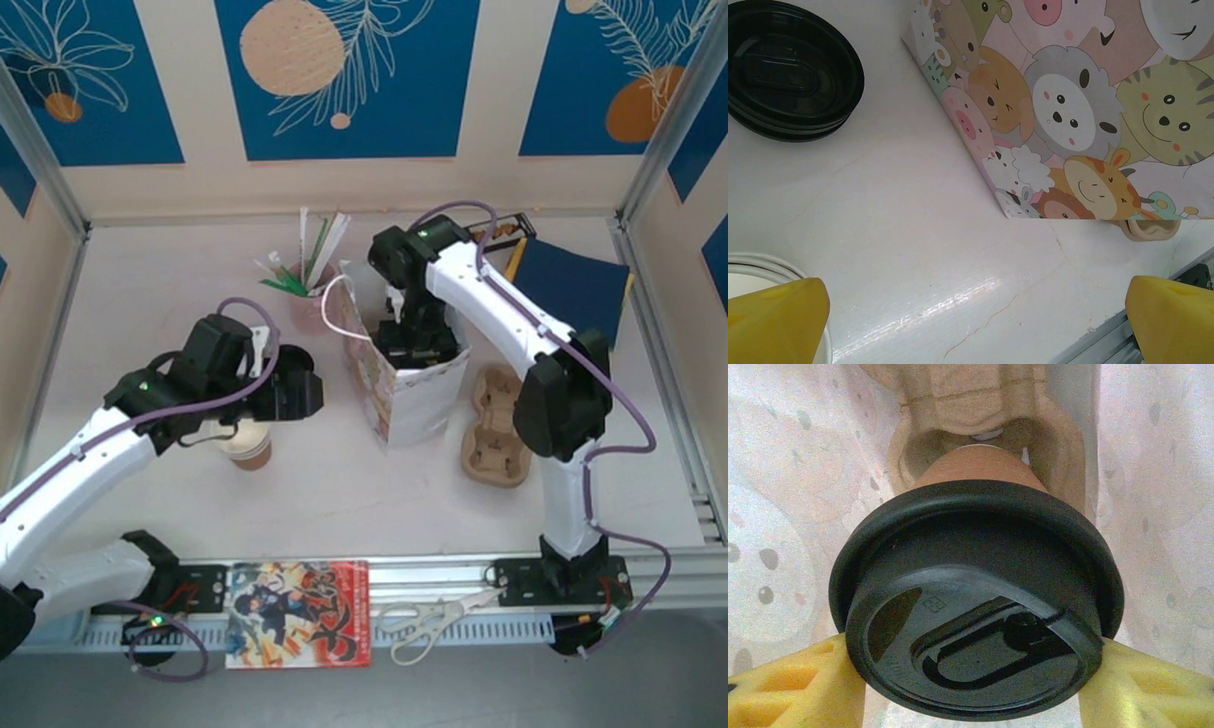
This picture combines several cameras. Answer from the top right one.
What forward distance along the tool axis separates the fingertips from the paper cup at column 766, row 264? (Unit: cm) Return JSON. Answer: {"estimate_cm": 8.5}
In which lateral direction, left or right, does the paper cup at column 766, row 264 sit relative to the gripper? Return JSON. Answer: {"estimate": "left"}
